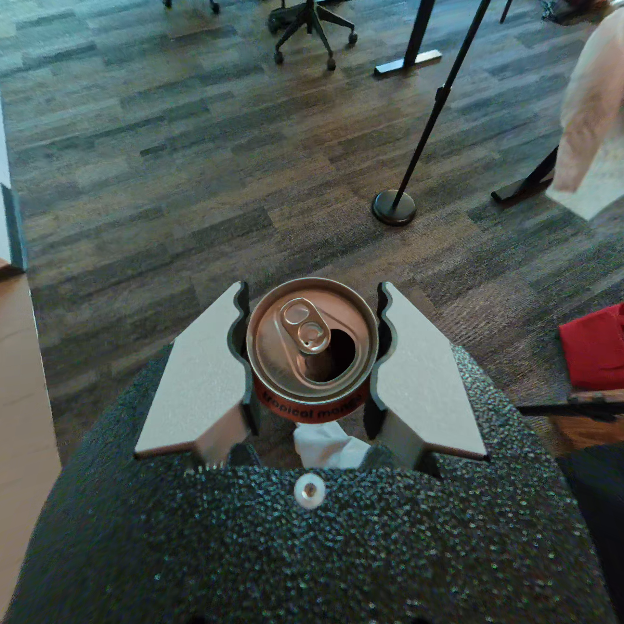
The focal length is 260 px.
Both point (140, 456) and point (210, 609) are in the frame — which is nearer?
point (210, 609)

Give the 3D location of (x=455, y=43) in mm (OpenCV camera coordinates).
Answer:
(1149, -2155, 2101)

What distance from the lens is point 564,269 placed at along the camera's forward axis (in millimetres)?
1377

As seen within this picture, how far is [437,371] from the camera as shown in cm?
8.1

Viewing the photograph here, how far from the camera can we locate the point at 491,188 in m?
1.565

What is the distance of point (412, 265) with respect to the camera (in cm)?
136.5

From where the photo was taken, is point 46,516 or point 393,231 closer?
point 46,516

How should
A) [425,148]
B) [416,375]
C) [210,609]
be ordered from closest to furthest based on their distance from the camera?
[210,609]
[416,375]
[425,148]

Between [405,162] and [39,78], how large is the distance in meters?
2.555

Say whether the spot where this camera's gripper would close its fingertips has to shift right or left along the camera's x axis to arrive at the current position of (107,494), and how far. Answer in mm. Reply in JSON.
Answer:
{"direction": "left", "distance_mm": 41}

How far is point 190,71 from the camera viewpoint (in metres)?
1.873

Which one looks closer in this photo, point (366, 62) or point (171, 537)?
point (171, 537)

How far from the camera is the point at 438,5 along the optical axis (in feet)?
7.535

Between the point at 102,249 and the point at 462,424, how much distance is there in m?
1.730

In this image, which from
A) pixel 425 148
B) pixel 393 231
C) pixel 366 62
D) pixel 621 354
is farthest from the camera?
pixel 366 62

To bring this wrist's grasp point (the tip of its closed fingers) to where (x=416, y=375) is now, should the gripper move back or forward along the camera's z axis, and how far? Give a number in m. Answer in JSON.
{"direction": "back", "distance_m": 0.073}

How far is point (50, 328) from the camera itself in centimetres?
118.9

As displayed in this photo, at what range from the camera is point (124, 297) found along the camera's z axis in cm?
125.4

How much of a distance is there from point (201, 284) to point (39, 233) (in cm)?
92.2

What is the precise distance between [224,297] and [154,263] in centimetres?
144.8

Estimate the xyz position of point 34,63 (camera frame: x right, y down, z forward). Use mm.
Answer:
(-1966, -1759, 1855)

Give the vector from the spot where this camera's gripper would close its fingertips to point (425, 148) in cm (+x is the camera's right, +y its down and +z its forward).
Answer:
(72.3, -102.8, 151.8)

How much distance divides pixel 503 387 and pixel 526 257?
2.401 feet

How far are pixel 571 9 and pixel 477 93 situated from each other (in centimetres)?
163.4

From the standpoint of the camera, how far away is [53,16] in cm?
206.0

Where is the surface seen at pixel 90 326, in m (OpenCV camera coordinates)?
(-1.015, 0.066, 1.200)

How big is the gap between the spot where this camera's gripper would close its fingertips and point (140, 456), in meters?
0.111
